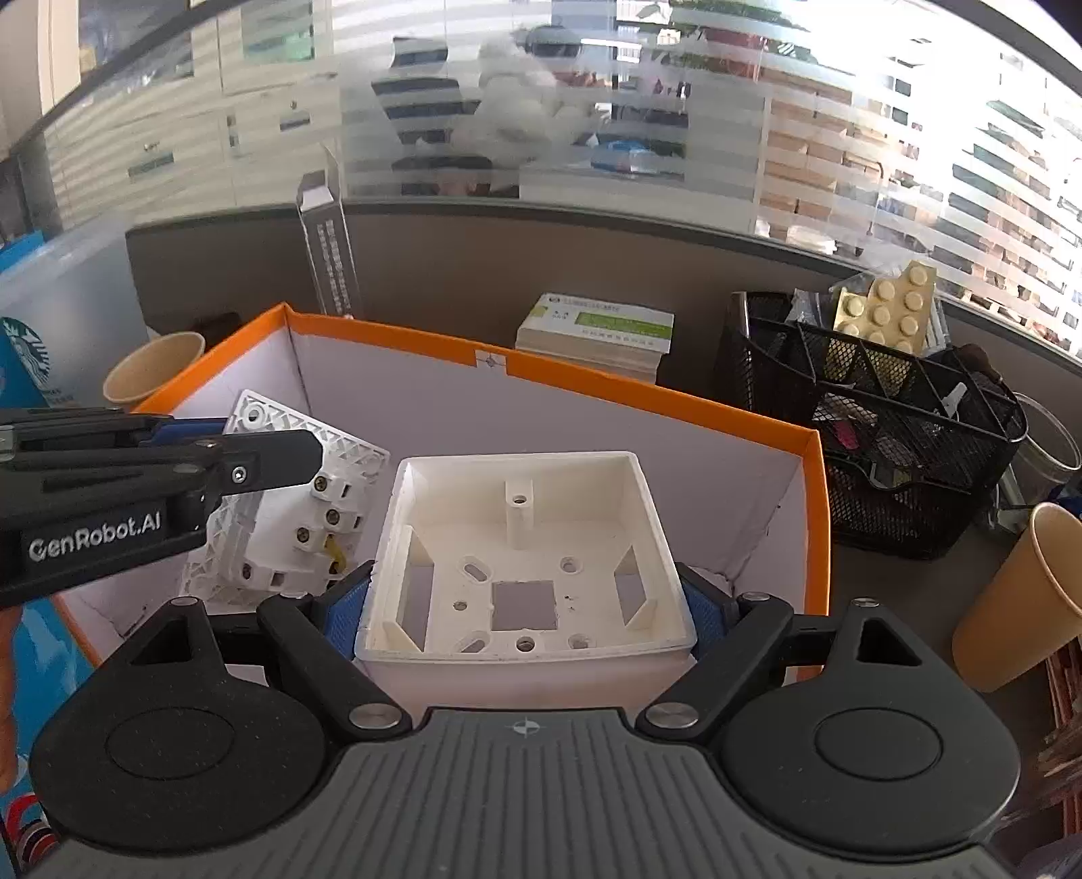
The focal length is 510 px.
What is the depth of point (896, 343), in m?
0.253
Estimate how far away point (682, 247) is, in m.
0.290
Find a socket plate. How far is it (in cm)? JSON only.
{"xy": [291, 514], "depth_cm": 16.7}
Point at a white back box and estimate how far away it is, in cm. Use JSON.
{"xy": [535, 555], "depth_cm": 15.2}
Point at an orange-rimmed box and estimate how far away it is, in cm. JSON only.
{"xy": [815, 514], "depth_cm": 15.2}
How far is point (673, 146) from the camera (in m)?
0.257
